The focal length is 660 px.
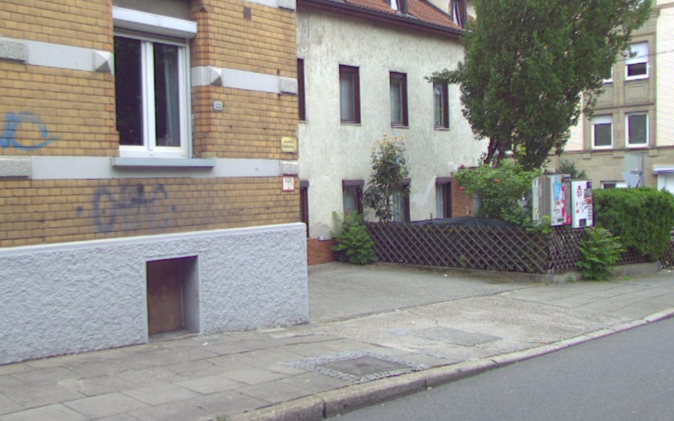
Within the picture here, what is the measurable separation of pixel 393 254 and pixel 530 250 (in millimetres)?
3183

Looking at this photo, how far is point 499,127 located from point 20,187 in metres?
13.0

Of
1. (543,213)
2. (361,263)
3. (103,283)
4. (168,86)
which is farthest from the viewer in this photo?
(361,263)

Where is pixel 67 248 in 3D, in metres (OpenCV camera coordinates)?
(-2.65, 0.36, 6.16)

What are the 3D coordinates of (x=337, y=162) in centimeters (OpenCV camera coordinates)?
(-4, -122, 1783)

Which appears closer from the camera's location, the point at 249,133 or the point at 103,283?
the point at 103,283

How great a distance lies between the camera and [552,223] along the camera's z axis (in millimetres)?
14770

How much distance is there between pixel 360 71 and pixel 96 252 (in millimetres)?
13165

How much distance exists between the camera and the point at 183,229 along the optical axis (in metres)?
7.44

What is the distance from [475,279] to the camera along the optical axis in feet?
47.7

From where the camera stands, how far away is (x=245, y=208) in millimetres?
8203

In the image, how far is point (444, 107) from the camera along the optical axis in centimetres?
2206

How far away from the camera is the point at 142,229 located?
6959 millimetres

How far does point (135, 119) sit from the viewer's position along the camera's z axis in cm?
1040

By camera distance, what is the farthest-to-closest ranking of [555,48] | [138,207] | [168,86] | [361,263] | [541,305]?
[361,263], [555,48], [541,305], [168,86], [138,207]

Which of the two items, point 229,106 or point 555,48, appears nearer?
point 229,106

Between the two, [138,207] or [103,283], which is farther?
[138,207]

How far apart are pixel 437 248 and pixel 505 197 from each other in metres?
1.97

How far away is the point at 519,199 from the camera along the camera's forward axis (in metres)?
15.2

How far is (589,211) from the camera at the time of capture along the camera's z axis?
629 inches

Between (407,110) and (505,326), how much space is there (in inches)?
464

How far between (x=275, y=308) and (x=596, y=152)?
1215 inches

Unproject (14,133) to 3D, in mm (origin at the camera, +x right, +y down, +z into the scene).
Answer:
(-3028, -699, 5773)
